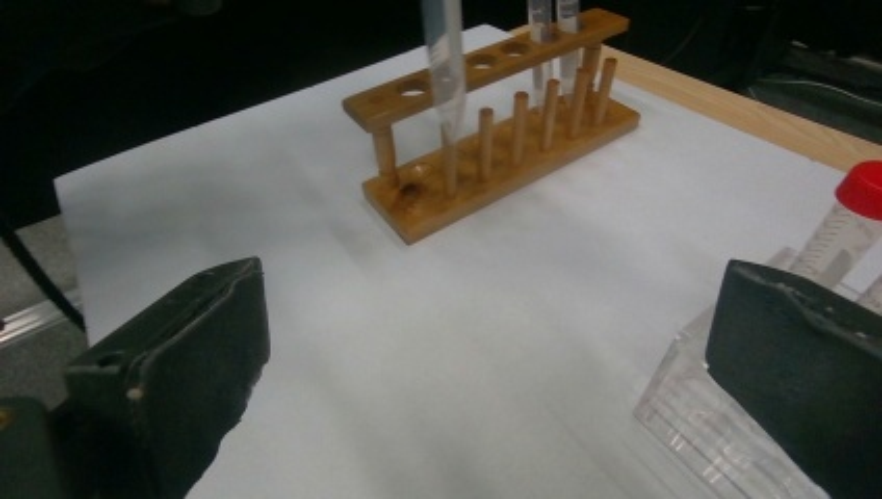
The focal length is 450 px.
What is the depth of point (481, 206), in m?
0.336
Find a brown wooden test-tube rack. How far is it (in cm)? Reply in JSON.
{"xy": [423, 196], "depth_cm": 32.8}
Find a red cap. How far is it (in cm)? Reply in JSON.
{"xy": [858, 192], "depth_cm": 15.1}
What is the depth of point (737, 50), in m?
1.446
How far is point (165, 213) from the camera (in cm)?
35.6
